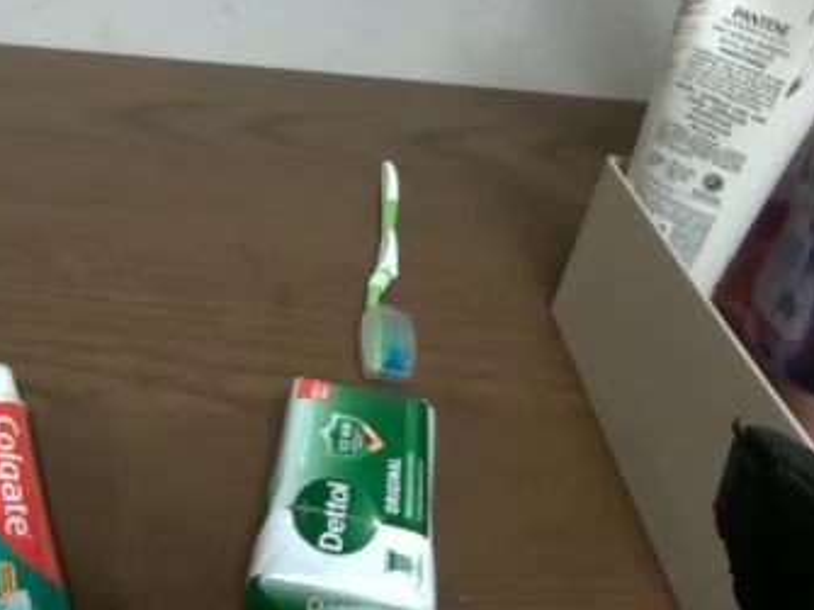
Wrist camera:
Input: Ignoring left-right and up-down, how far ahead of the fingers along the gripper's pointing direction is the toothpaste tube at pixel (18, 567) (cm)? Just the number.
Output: 9.1
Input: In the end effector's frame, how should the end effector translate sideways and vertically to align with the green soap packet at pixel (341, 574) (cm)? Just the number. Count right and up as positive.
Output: (0.4, -13.4)
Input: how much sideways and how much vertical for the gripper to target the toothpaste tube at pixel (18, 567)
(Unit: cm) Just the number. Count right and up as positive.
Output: (-9.3, -13.1)
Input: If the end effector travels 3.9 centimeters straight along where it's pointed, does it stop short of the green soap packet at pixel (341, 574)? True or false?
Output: true
